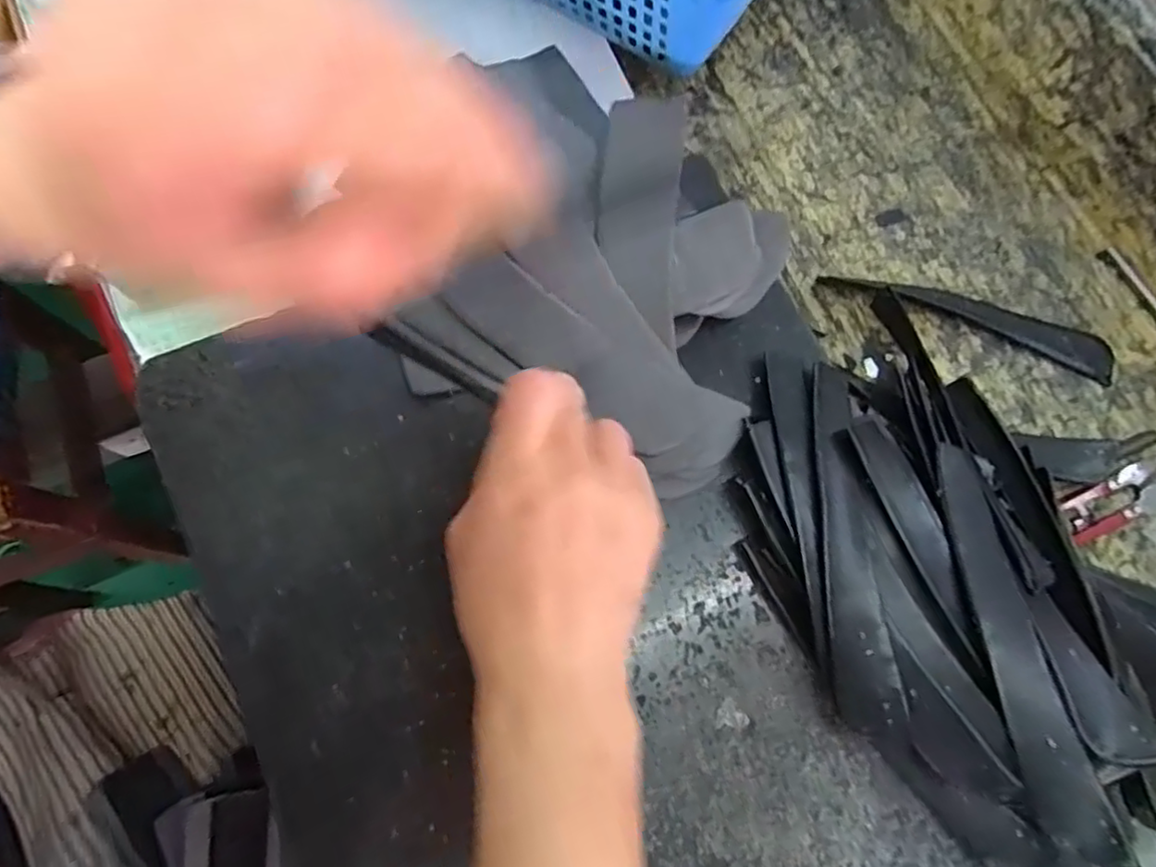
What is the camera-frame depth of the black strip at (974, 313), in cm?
34.8
